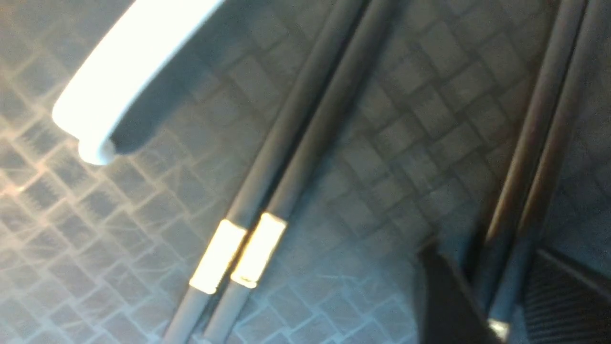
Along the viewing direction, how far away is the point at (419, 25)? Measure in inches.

3.9 inches

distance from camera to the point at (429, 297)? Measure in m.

0.091 meters

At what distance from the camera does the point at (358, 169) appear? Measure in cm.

10.9 centimeters

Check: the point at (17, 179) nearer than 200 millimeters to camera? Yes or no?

yes

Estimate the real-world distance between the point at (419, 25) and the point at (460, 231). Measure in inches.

2.0 inches

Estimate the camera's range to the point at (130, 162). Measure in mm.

107 millimeters

